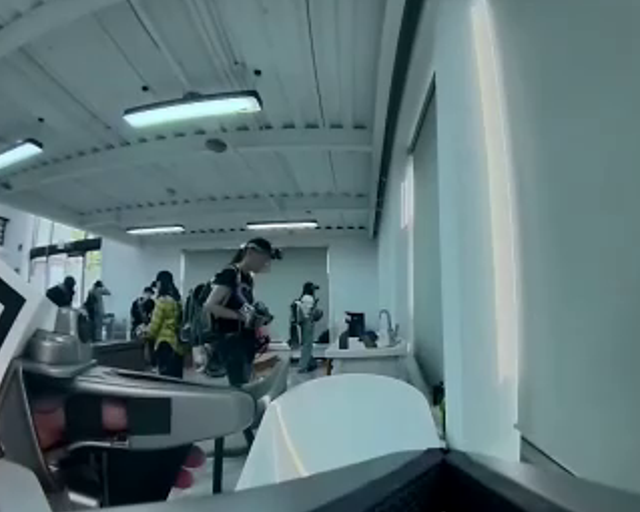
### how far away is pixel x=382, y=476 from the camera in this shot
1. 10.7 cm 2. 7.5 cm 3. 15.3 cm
2. 7.5 cm

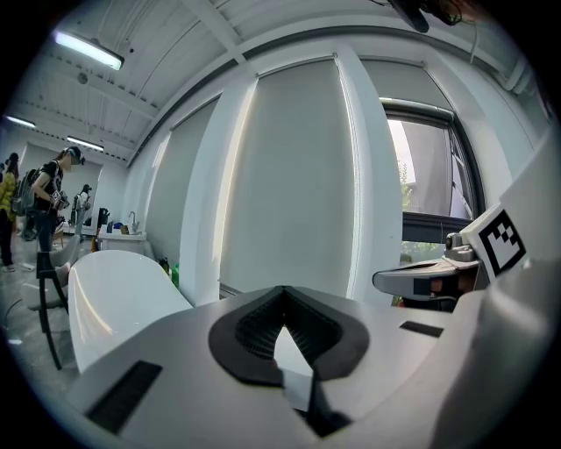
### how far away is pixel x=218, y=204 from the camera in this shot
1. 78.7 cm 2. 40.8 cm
1. 78.7 cm

